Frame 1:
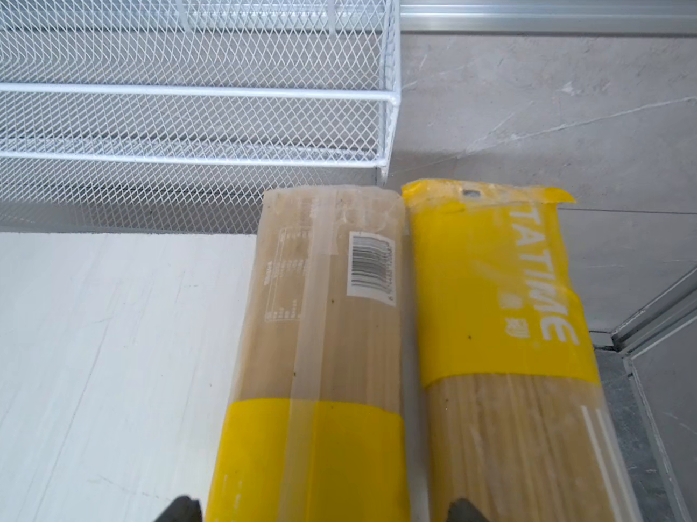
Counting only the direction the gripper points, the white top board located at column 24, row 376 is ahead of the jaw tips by 9.4 cm.
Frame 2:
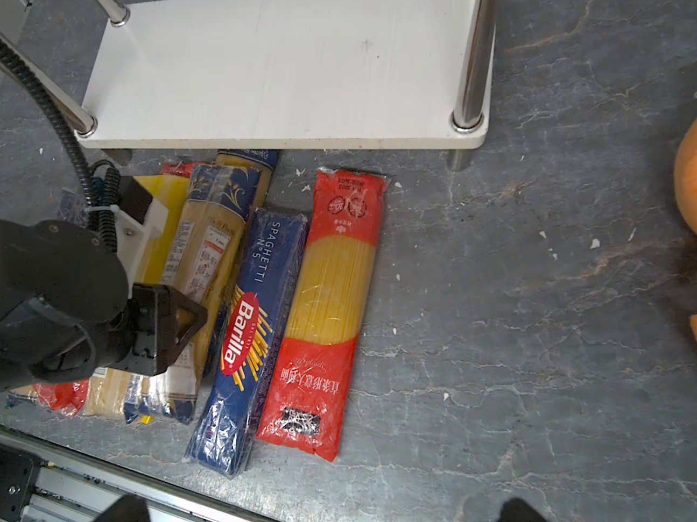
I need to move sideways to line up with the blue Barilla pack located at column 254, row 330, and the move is 6.8 cm to the left.
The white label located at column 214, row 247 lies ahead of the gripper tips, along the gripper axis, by 31.1 cm.
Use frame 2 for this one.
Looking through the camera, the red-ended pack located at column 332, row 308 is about 37.6 cm away.
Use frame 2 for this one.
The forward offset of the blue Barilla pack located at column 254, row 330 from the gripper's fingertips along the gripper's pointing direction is 26.5 cm.
